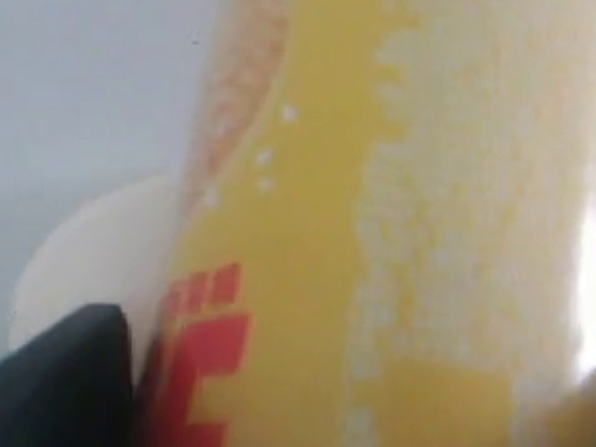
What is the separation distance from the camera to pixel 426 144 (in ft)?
0.330

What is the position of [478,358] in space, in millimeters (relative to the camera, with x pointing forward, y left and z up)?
(96, -18, -14)

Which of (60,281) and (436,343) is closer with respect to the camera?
(436,343)

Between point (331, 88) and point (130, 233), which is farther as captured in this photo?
point (130, 233)

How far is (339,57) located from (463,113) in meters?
0.015

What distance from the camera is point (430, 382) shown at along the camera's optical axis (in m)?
0.095

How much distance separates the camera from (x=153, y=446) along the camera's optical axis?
0.349ft

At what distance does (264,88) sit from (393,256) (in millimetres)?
25

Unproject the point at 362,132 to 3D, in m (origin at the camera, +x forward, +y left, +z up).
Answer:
(0.101, -0.007, 0.010)

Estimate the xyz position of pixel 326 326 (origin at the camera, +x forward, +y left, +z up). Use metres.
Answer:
(0.097, -0.003, -0.010)

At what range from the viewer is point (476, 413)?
0.311 ft

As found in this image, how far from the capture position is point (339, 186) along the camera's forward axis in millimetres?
100

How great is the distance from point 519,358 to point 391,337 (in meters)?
0.014

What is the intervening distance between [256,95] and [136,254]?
0.639 feet

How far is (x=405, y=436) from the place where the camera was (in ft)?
0.306

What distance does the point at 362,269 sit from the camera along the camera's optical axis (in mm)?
97

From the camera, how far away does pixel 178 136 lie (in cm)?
31.1

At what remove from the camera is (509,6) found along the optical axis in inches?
4.18

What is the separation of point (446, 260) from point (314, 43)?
29mm

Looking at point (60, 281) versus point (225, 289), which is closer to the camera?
point (225, 289)
